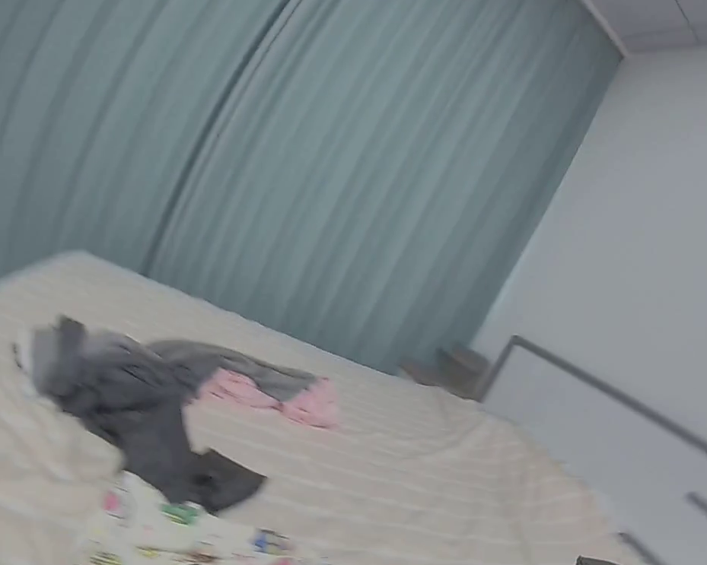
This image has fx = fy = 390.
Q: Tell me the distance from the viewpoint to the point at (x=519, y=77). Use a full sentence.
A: The range from the camera to the point at (x=519, y=77) is 1.99 metres.
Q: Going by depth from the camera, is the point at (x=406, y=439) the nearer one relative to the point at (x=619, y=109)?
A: yes
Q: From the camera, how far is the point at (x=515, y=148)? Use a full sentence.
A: The camera is separated from the point at (x=515, y=148) by 2.08 metres.
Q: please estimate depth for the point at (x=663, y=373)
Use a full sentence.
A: From where the picture was taken, the point at (x=663, y=373) is about 1.22 metres away.
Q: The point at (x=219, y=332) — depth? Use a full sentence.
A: From the lens, the point at (x=219, y=332) is about 1.23 metres away.
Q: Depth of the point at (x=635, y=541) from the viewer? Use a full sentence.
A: Measured from the camera, the point at (x=635, y=541) is 0.97 metres away.
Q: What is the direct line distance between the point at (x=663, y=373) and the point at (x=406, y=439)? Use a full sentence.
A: From the point at (x=663, y=373) to the point at (x=406, y=439) it is 1.06 metres.
